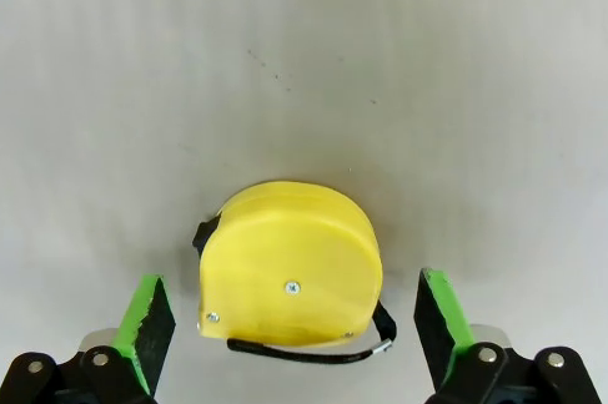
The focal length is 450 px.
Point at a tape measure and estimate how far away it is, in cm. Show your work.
Pixel: (292, 266)
Edges: (199, 280), (382, 267)
Span in pixels = √((382 − 199)² + (280 − 267)²) = 183 px
Real span ≈ 5.6 cm
Distance = focal length × real span / span in pixels = 450 × 5.6 / 183 = 13.8 cm
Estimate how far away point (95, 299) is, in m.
0.167
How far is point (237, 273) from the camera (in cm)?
13.1
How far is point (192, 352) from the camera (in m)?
0.176
